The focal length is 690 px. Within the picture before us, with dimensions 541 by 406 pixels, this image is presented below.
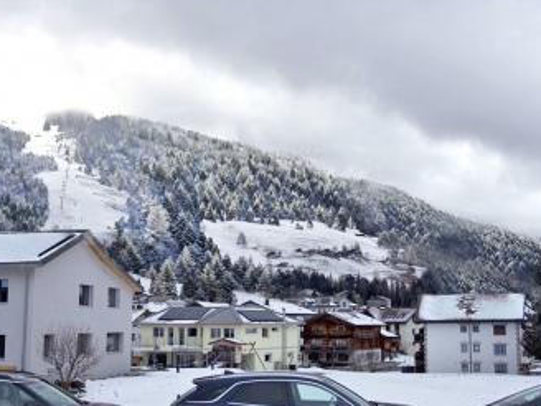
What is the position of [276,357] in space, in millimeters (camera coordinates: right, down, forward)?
(632, 16569, 73076)

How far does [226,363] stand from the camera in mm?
62042

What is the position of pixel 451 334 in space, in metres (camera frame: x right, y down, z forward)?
(15.32, 11.13, 56.87)

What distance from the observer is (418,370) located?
6284cm

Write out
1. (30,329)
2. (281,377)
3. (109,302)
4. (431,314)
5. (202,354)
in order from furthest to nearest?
(202,354)
(431,314)
(109,302)
(30,329)
(281,377)

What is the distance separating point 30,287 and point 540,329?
157 feet

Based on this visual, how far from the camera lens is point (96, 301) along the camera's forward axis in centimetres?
3507

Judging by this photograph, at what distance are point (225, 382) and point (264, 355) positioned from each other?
61637 mm

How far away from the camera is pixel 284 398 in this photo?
10.7 meters

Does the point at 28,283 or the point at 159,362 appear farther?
the point at 159,362

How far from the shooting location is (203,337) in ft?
231

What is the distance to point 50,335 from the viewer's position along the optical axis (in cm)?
3083

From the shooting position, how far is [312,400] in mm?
10622

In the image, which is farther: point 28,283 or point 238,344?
point 238,344

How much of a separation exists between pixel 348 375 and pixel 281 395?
24.7m

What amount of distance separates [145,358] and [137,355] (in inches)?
79.6

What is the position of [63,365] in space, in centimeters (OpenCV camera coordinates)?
(-814, 643, 2742)

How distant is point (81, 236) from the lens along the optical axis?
33.8 metres

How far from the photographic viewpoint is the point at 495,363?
2174 inches

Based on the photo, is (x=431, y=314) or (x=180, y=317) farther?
(x=180, y=317)

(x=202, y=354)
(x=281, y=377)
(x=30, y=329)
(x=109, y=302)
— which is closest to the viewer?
(x=281, y=377)

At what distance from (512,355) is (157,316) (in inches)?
1485

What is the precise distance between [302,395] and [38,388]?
4.33 meters
